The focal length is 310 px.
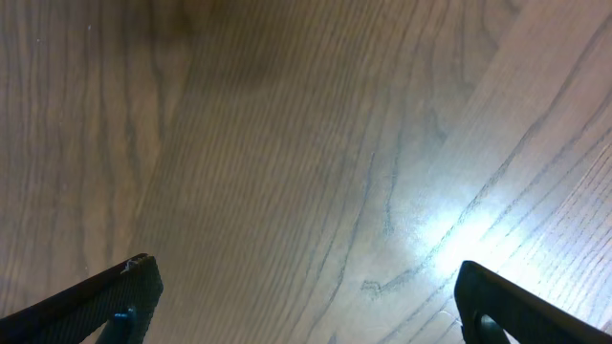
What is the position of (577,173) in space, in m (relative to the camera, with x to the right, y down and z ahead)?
(0.189, 0.002, 0.212)

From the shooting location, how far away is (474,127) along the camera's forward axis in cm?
20.8

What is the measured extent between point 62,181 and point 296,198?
0.592ft

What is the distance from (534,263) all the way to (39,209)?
38.4 centimetres

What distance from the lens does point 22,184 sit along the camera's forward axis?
9.39 inches

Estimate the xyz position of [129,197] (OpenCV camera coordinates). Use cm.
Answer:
(-13.3, 2.0, 23.6)

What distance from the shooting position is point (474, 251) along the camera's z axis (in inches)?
9.08

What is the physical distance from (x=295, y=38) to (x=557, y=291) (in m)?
0.270

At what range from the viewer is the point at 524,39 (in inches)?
7.60

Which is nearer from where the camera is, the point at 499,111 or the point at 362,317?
the point at 499,111

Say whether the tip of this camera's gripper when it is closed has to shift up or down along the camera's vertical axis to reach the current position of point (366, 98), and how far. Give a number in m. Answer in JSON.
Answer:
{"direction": "up", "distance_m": 0.083}

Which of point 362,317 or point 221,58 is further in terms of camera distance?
point 362,317

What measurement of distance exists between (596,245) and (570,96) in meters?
0.113

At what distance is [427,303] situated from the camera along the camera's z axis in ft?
0.801

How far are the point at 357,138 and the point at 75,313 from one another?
181mm

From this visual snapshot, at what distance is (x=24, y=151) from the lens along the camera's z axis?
9.12 inches

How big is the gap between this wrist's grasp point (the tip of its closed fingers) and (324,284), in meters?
0.161

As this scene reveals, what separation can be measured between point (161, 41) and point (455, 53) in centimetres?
19.3

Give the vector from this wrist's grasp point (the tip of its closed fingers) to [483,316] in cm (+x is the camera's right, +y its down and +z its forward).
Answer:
(4.8, 0.4, -1.3)

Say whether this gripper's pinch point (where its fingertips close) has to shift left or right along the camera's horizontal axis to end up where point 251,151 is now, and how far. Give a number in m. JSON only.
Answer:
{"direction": "left", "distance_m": 0.037}

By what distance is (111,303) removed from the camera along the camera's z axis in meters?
0.074

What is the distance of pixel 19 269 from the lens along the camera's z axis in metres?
0.259

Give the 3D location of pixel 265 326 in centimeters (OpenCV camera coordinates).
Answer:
(-3.2, 13.0, 25.8)

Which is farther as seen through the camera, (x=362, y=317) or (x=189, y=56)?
(x=362, y=317)

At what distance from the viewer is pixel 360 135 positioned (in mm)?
214
